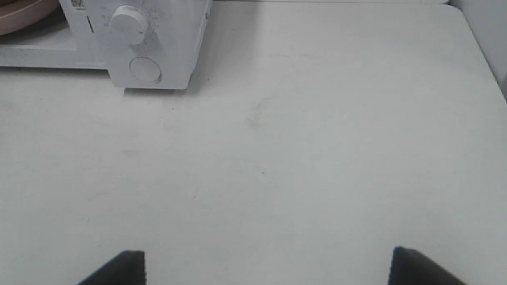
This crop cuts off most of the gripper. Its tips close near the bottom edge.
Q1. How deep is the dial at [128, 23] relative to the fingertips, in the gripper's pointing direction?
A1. 35.7 cm in the pointing direction.

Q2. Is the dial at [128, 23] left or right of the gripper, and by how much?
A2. 13.4 cm to the left.

